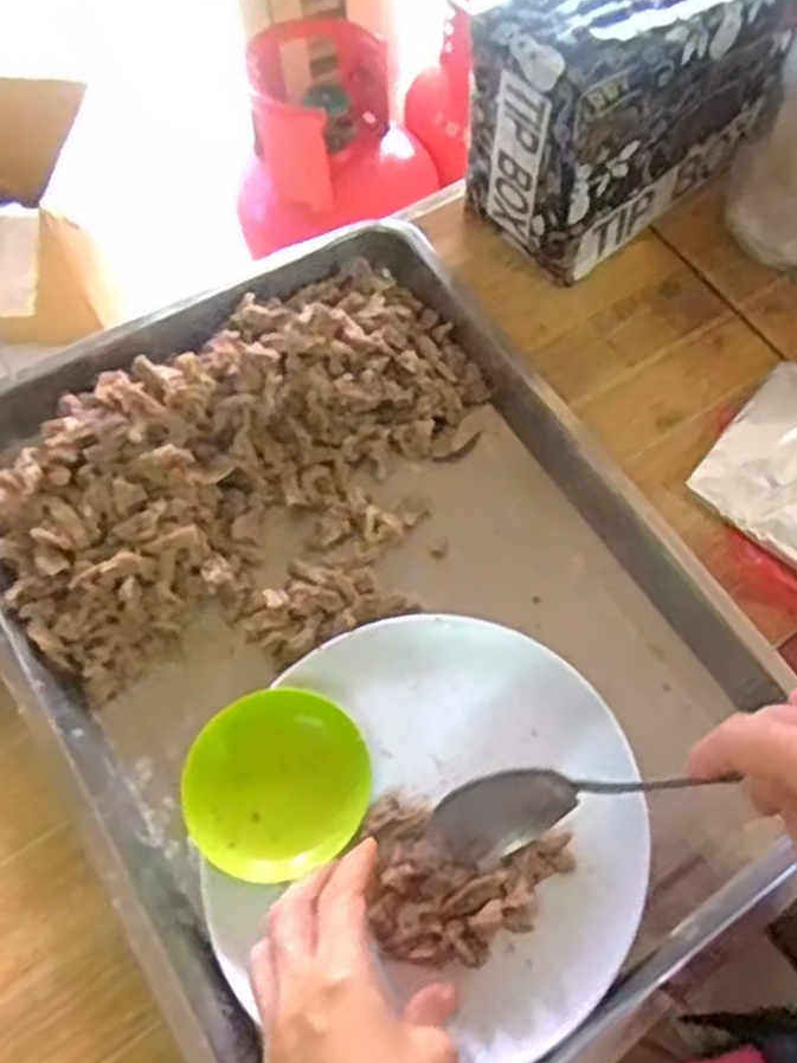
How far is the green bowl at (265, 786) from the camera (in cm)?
48.9
